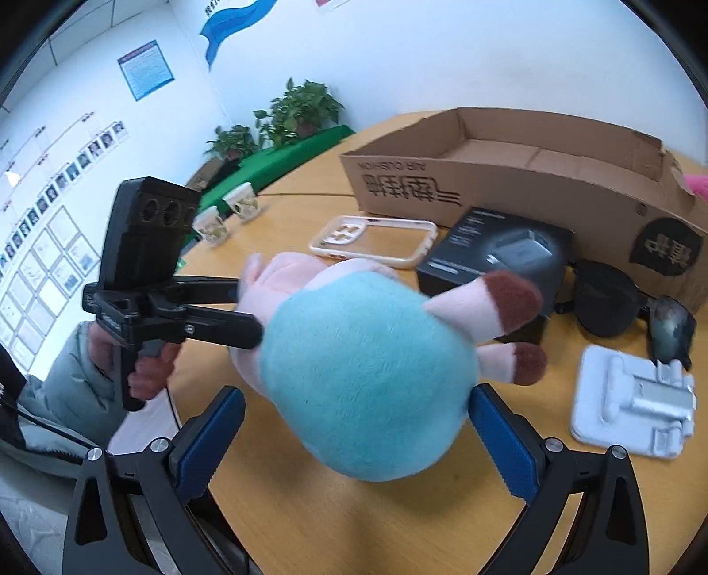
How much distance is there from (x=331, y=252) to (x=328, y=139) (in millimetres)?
1200

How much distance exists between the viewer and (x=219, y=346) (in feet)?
0.894

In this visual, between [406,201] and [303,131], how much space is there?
1268mm

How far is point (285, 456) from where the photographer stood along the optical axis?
161 mm

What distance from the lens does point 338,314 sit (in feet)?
0.335

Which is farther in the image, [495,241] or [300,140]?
[300,140]

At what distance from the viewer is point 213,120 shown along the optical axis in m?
1.728

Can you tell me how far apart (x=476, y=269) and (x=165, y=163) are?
8.179ft

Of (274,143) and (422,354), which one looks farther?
(274,143)

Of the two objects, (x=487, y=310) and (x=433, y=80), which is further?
(x=433, y=80)

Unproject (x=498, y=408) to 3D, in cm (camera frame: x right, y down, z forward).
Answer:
(5.2, 3.6, 8.3)

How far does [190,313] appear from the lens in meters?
0.131

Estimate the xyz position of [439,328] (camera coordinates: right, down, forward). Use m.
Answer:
(0.032, 0.008, 0.101)

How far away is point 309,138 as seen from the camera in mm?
1201

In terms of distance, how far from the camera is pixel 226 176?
136.1cm

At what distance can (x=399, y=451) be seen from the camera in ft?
0.312

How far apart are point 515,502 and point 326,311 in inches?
5.51

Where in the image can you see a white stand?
(633,398)
